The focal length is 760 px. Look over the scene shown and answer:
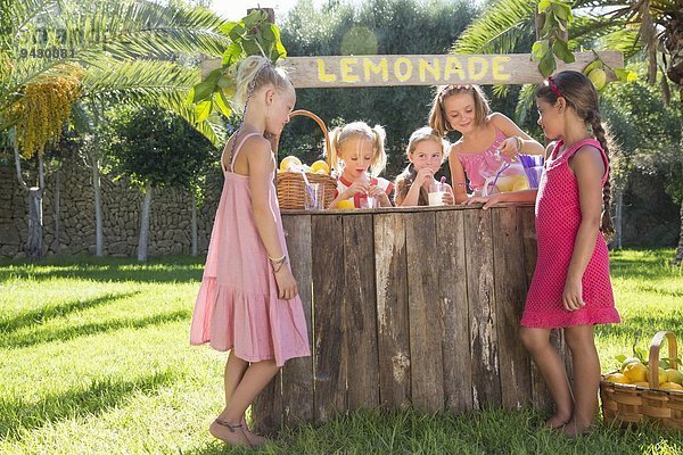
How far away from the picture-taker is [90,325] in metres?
6.41

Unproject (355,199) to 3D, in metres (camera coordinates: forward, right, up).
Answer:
(3.59, 0.07, 0.13)

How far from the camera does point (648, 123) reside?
2080 centimetres

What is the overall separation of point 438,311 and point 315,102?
13416mm

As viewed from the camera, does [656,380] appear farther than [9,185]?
No

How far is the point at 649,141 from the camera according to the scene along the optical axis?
1964cm

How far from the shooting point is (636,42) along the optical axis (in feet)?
31.7

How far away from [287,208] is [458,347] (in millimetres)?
929

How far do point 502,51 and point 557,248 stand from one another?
7.43 meters

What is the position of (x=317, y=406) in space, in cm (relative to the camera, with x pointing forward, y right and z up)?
(316, -10, -74)

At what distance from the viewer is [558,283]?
300cm

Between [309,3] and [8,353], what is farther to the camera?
[309,3]

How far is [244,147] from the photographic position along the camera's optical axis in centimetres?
285

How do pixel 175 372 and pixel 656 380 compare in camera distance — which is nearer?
pixel 656 380

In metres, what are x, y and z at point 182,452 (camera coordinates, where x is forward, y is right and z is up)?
(2.89, -0.60, -0.85)

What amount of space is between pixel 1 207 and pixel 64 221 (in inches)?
52.5

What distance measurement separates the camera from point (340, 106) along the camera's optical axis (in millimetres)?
16062

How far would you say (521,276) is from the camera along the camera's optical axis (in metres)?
3.25

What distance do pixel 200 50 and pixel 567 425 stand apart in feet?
22.7

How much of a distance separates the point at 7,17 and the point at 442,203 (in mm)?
6255

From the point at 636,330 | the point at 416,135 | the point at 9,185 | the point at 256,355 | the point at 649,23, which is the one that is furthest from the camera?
the point at 9,185

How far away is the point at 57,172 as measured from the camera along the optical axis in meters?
16.7

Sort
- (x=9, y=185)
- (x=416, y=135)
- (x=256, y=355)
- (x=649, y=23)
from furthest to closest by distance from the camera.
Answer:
(x=9, y=185) > (x=649, y=23) > (x=416, y=135) > (x=256, y=355)
